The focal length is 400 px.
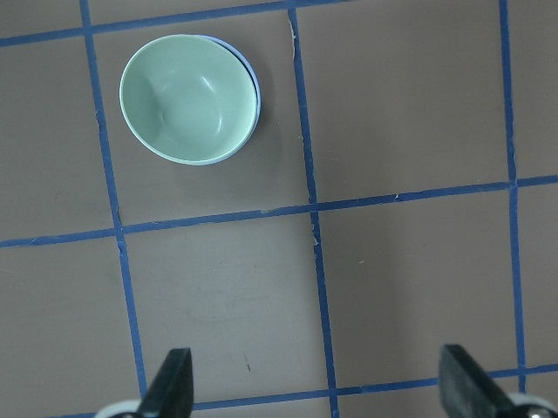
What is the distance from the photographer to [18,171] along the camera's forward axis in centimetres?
49.2

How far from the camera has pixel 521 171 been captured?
0.483 metres

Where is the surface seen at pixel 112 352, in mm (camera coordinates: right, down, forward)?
(-213, 180, 512)

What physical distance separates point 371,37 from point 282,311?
1.130ft

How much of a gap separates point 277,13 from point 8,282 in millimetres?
467

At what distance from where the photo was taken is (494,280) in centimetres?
49.7

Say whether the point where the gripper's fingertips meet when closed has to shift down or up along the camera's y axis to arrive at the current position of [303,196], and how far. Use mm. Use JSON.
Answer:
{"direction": "up", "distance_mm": 75}

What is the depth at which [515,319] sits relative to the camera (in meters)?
0.502

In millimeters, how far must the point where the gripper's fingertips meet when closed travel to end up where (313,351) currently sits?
371

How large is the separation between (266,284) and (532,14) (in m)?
0.445

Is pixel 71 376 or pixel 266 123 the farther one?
pixel 71 376

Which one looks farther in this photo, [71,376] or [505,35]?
[71,376]

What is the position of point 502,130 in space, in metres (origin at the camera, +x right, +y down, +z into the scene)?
(0.262, -0.095, 0.478)

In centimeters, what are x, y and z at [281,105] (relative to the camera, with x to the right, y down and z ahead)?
(0.0, -12.4, 47.9)

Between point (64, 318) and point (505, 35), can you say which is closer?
point (505, 35)

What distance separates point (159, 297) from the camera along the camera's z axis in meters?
0.505

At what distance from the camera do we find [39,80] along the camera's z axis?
480mm

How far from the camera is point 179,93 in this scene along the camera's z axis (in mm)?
466

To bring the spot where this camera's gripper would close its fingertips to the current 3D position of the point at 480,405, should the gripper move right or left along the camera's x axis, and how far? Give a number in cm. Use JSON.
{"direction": "right", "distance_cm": 4.4}

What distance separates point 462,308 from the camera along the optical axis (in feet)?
1.646

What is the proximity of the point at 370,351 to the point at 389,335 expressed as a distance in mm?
30

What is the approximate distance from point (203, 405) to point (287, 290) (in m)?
0.186

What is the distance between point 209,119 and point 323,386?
0.360 m

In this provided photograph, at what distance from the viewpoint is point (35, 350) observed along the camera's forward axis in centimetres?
51.3

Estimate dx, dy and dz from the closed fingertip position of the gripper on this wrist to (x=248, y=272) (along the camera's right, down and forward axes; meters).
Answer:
(-0.053, 0.019, 0.340)
